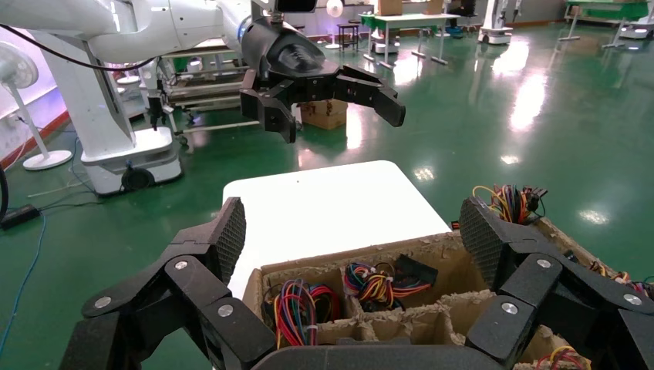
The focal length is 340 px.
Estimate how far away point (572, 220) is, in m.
1.970
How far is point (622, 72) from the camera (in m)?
4.308
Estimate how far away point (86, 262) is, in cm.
177.4
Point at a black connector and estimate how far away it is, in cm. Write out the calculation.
Pixel: (409, 269)
Edge pixels: (395, 267), (437, 272)
Apparent size = √((437 − 395)² + (272 − 267)²) = 42 px
Actual size ≈ 5.1 cm
Depth = focal length × actual size ÷ apparent size = 340 × 5.1 ÷ 42 = 41.3 cm
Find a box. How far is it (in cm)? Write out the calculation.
Pixel: (325, 112)
Edge pixels: (301, 114), (346, 114)
Apparent size = 346 − 301 = 45 px
Actual size ≈ 42.2 cm
Depth = focal length × actual size ÷ apparent size = 340 × 42.2 ÷ 45 = 318.8 cm
